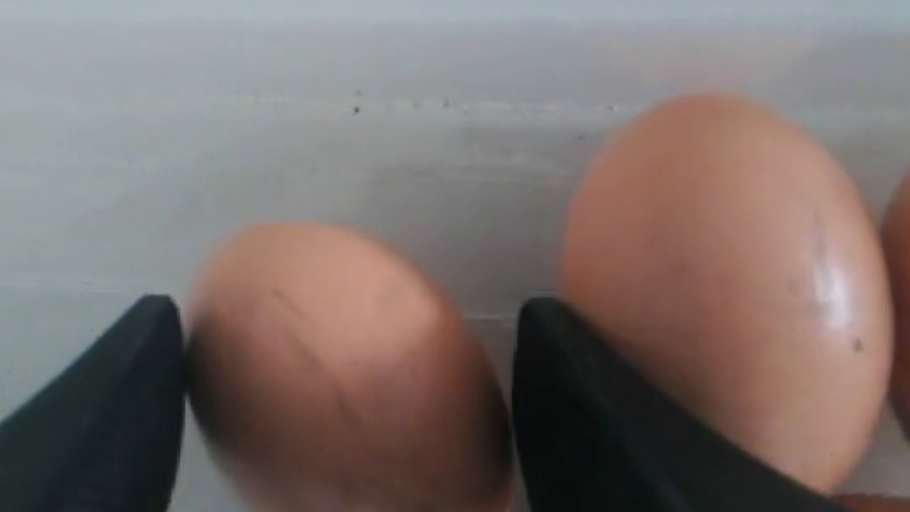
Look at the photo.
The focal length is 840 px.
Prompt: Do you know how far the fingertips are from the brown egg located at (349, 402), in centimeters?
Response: Around 1.7 cm, I'd say.

